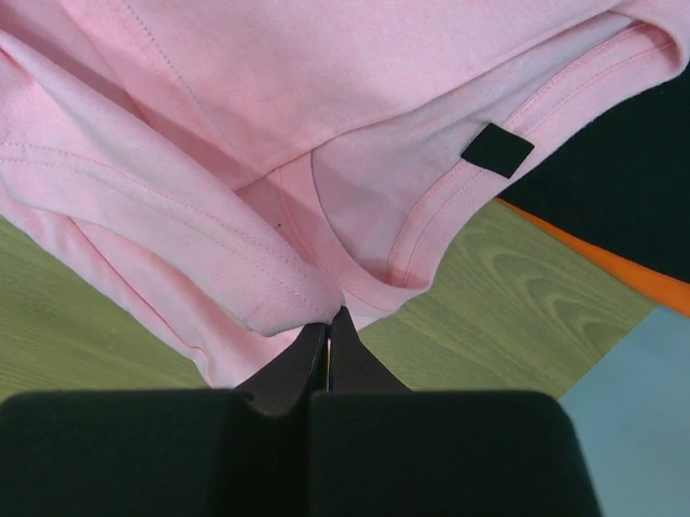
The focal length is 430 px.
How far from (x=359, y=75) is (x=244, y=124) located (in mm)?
60

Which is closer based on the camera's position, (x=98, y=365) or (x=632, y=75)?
(x=632, y=75)

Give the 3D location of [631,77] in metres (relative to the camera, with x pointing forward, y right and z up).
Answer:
(0.155, 0.104, 0.068)

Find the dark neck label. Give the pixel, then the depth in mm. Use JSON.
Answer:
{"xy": [497, 150], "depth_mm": 156}

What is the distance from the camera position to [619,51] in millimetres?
153

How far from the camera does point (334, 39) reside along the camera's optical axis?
0.480ft

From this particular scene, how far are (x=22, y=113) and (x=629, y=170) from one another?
0.826ft

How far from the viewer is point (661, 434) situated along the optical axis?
238mm

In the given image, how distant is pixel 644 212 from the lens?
180 millimetres

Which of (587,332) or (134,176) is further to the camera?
(587,332)

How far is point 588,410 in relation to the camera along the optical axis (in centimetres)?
26.7

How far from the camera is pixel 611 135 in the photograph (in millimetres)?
167

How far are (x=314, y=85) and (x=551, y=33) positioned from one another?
0.083 metres

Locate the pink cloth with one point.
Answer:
(248, 280)

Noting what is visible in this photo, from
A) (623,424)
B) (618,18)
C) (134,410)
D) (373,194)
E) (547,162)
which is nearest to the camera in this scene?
(134,410)

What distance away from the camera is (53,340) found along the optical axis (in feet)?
0.716

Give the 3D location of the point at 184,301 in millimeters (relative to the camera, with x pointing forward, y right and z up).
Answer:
(207, -79, -19)

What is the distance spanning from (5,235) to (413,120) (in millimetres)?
191

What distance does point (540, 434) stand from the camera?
3.2 centimetres
